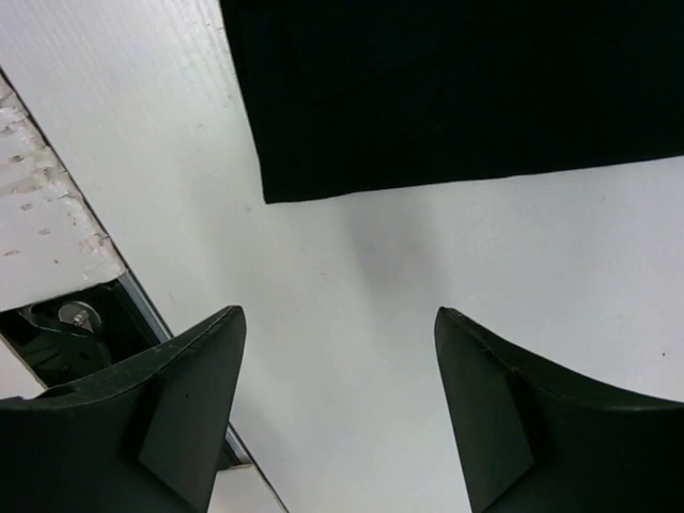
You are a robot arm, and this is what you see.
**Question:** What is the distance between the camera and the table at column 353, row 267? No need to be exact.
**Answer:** approx. 272 mm

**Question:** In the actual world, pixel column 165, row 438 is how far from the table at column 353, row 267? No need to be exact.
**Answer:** approx. 196 mm

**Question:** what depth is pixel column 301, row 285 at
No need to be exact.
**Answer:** approx. 280 mm

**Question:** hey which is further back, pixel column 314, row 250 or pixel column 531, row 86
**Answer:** pixel column 314, row 250

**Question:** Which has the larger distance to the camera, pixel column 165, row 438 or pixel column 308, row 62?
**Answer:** pixel column 308, row 62

